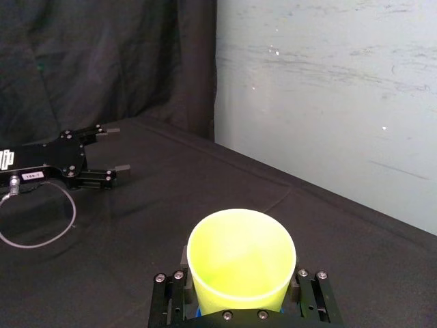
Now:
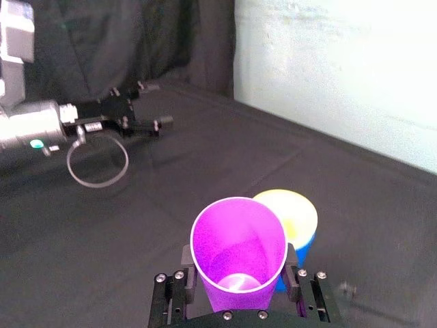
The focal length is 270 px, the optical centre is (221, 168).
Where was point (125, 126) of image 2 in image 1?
[71, 176]
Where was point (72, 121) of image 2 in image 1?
[5, 168]
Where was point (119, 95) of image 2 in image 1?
[70, 139]
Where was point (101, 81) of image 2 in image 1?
[72, 118]
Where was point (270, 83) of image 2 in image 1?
[253, 124]
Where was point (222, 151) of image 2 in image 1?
[194, 200]
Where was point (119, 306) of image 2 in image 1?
out of view
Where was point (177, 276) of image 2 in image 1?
on the gripper
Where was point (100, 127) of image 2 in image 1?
[41, 176]
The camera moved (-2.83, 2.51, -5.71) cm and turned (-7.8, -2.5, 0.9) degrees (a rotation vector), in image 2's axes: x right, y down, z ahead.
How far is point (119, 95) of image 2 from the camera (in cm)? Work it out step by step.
Match in image 1: (70, 139)
Lens distortion: small
Corrected for the turn = (70, 139) rotated by (7.8, 2.5, -0.9) degrees = (81, 104)
Shift in x = 81 − 119 = -38 px
Pixels from centre = 81 − 221 = -140 px
Depth = (focal length × move right − pixels from centre × move ahead) ÷ shift = (270 × (-2.83) − (-140) × (-5.71)) ÷ (-38) = (-764.1 − 799.4) ÷ (-38) = -1563.5 ÷ (-38) = 41.1 cm
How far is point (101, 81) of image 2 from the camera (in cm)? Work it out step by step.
Match in image 1: (72, 118)
Lens distortion: small
Corrected for the turn = (72, 118) rotated by (7.8, 2.5, -0.9) degrees = (81, 83)
Shift in x = 81 − 101 = -20 px
Pixels from centre = 81 − 221 = -140 px
Depth = (focal length × move right − pixels from centre × move ahead) ÷ shift = (270 × (-2.83) − (-140) × (-5.71)) ÷ (-20) = (-764.1 − 799.4) ÷ (-20) = -1563.5 ÷ (-20) = 78.2 cm
